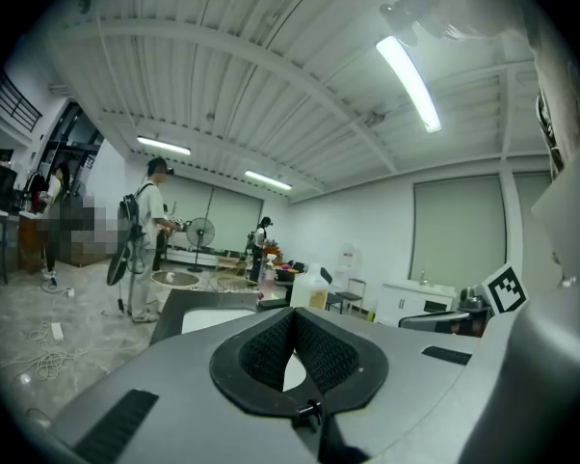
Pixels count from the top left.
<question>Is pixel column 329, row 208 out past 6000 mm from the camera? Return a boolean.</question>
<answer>false</answer>
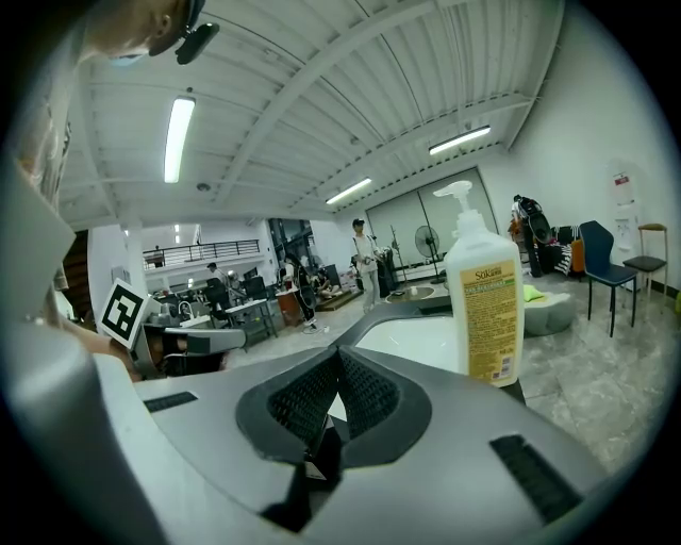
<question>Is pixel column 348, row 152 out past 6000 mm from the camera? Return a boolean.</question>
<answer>false</answer>
